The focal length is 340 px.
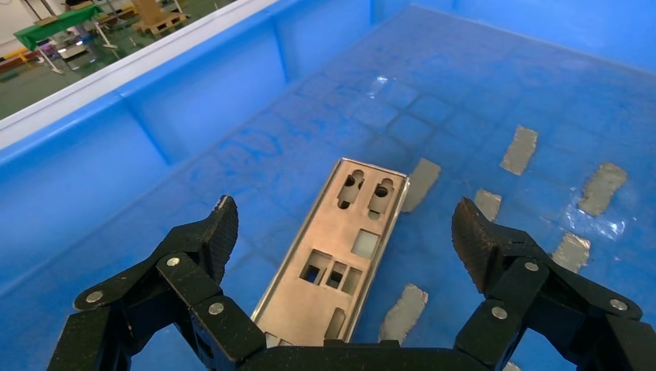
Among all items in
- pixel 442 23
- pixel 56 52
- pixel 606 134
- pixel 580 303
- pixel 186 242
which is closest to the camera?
pixel 580 303

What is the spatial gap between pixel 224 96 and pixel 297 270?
0.160 m

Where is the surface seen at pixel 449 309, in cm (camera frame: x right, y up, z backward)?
(6.4, -6.3, -17.7)

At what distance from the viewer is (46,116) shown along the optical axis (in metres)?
0.310

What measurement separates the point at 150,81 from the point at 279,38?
0.111 m

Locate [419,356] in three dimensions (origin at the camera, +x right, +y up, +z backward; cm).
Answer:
(1.9, -3.5, -7.0)

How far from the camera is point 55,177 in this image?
20.6cm

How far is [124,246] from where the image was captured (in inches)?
8.89

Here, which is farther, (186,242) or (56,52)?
(56,52)

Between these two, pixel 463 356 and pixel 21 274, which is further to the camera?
pixel 21 274

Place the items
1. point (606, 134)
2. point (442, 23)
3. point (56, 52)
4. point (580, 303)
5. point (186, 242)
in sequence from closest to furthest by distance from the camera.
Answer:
point (580, 303)
point (186, 242)
point (606, 134)
point (442, 23)
point (56, 52)

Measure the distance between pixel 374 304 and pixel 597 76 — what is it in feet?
0.882

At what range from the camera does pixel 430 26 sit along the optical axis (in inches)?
13.68

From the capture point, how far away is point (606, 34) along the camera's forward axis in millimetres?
283

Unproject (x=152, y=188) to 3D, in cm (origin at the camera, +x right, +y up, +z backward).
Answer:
(-13.4, 0.1, -25.5)

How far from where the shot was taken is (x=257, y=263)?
20.7 centimetres

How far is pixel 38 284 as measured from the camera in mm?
214

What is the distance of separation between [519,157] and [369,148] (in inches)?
4.12

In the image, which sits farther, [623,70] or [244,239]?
[623,70]

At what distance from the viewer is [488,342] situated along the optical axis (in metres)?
0.076

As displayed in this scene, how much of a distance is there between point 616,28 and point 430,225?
0.245m

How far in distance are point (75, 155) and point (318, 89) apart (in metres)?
0.192

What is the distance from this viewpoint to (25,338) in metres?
0.194
